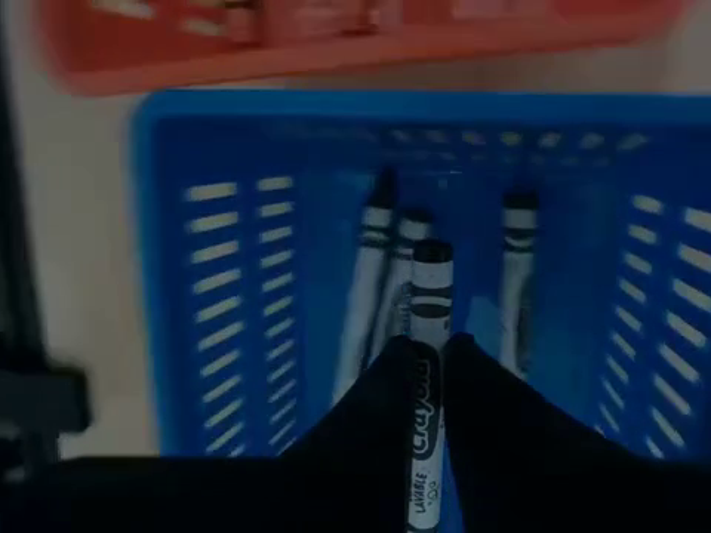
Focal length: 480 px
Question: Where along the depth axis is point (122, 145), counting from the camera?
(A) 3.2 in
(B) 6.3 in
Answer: B

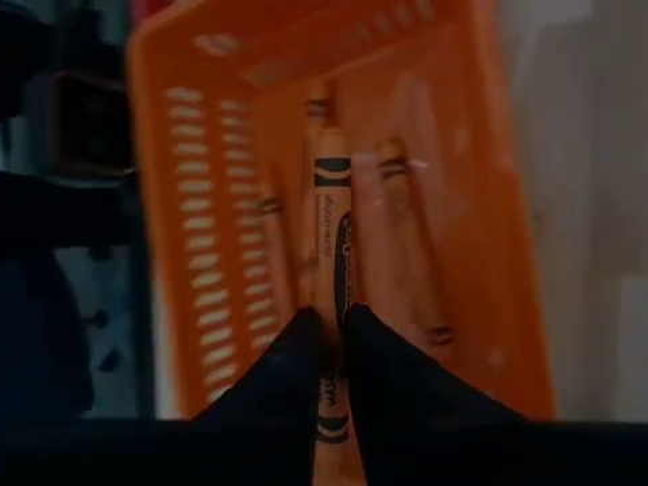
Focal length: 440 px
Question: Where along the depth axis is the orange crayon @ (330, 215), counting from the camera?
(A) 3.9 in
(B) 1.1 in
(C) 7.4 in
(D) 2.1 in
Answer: A

